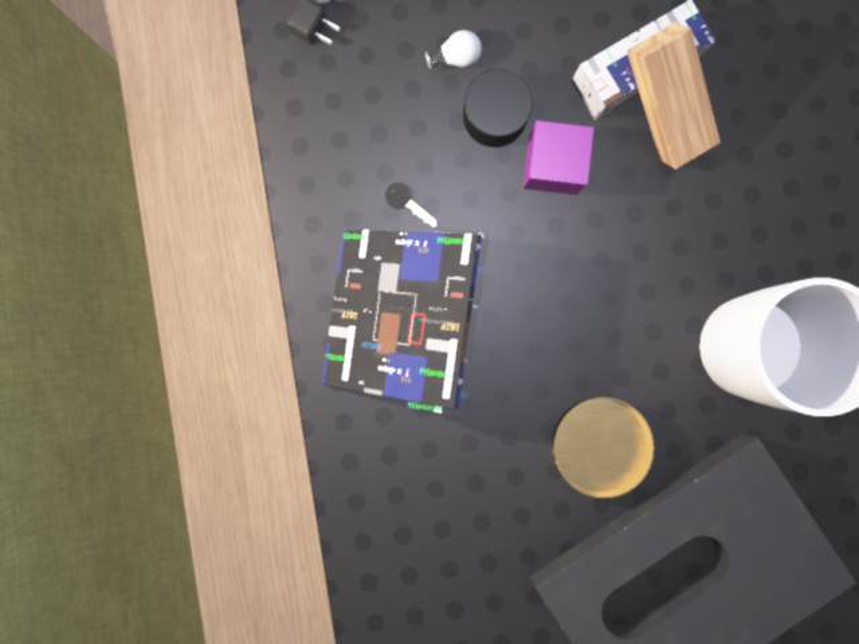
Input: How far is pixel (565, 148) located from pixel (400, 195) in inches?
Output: 5 inches
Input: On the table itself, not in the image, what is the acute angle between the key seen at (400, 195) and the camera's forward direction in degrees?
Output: 40°
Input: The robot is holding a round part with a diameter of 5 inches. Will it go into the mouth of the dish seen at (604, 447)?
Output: No
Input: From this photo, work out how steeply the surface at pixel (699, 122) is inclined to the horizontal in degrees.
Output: 36°
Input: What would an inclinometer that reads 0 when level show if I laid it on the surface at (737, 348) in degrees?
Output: 89°
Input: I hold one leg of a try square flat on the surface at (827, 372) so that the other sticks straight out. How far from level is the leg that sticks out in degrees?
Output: 2°
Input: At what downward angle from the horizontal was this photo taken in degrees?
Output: 88°
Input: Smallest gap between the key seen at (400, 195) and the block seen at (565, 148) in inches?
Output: 3 inches
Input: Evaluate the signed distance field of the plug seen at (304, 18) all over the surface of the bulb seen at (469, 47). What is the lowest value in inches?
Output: 3 inches
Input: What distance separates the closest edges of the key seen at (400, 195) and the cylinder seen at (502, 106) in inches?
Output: 3 inches
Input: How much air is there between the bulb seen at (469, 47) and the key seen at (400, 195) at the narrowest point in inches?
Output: 4 inches
